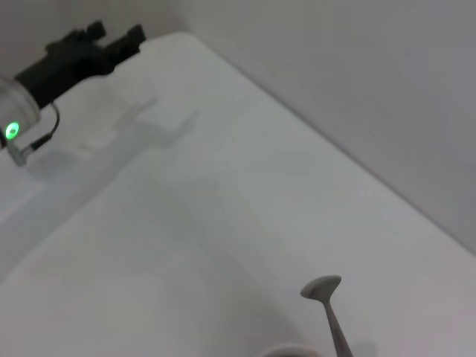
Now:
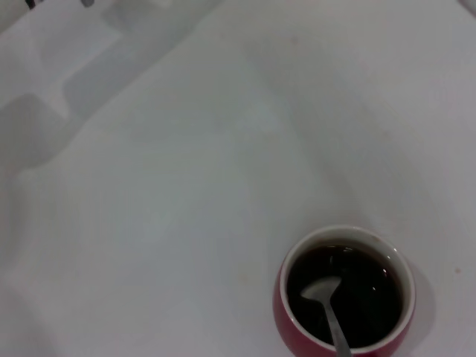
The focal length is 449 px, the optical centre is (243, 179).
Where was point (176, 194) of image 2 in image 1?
[116, 338]
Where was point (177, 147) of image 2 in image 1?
[113, 290]
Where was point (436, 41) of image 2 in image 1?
[327, 182]
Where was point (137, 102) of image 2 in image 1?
[70, 250]
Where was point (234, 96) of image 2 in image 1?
[165, 237]
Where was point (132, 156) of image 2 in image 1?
[68, 304]
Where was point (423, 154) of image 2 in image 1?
[334, 276]
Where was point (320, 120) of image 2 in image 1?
[245, 253]
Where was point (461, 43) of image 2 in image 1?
[346, 183]
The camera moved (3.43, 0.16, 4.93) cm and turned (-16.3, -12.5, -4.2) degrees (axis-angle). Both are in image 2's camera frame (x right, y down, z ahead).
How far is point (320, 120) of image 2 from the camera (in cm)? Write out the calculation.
Same point in image 1: (245, 253)
Lens distortion: small
With the camera's turn undone = (245, 253) rotated by (16.3, 12.5, 4.2) degrees = (344, 128)
Disparity in x = 344 − 320 = 24 px
Pixels from centre = 344 − 243 = 101 px
Depth = (focal length × move right − pixels from centre × move ahead) ÷ disparity = (449 × 3.43 − 101 × 4.93) ÷ 24 = (1540.07 − 497.93) ÷ 24 = 1042.14 ÷ 24 = 43.4 cm
